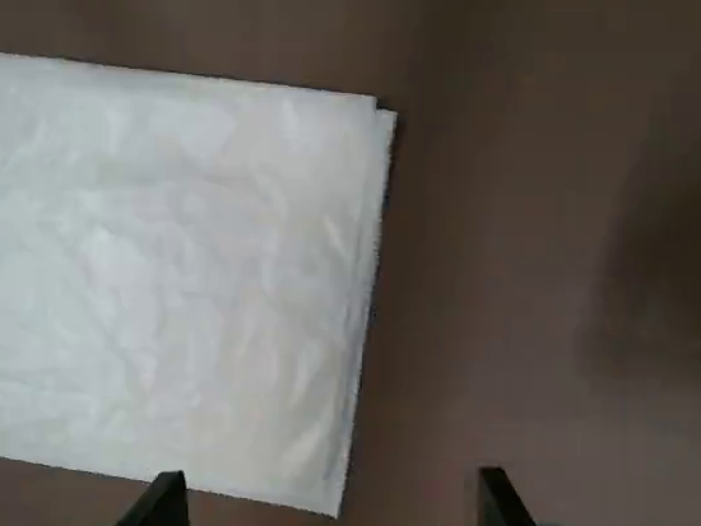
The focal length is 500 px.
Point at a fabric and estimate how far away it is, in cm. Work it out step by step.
Pixel: (167, 232)
Edge pixels: (123, 475), (175, 75)
Span in the image = sqrt((175 - 123)^2 + (475 - 75)^2) = 403 px
True span: about 46.5 cm
Distance = focal length * true span / span in the image = 500 * 46.5 / 403 = 57.7 cm
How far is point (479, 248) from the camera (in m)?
0.53
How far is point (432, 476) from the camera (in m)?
0.57
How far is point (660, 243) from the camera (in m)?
0.52
